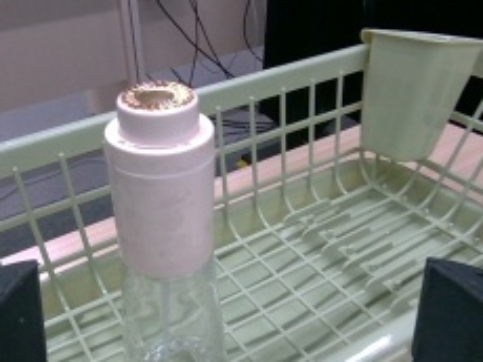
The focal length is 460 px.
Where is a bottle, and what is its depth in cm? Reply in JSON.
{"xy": [160, 133], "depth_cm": 16.5}
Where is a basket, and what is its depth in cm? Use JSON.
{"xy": [337, 215], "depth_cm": 40.0}
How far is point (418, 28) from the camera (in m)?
1.151
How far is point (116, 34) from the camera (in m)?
1.444
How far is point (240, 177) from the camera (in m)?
0.482
